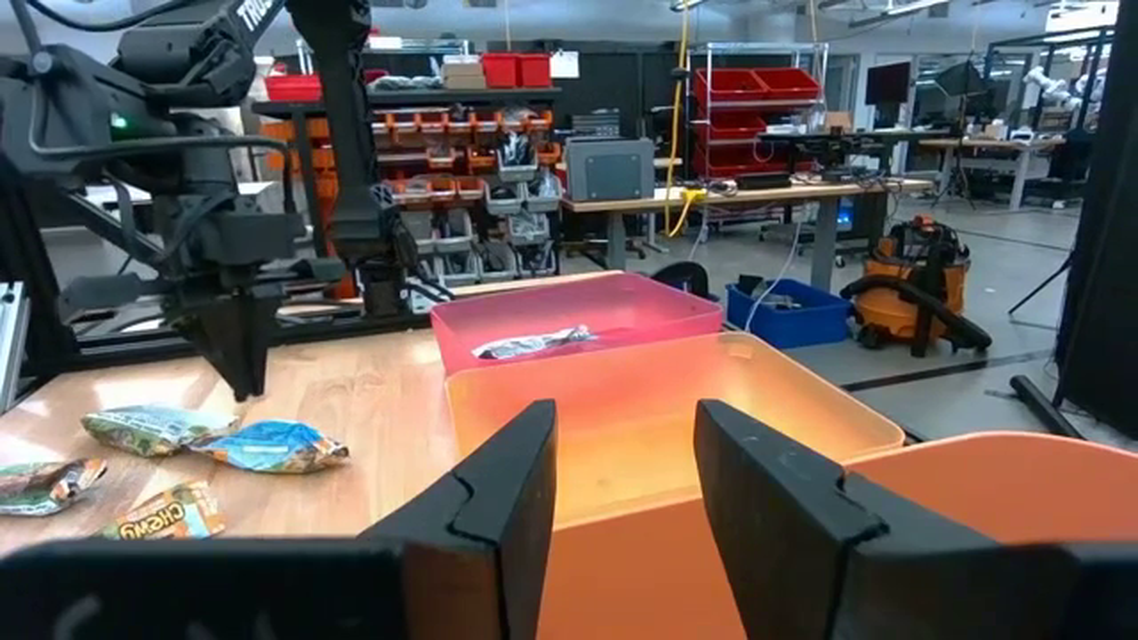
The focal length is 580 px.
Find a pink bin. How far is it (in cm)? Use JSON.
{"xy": [633, 312], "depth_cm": 70.0}
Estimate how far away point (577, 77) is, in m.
4.149
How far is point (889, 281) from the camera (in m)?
2.571
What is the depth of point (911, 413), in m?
2.091
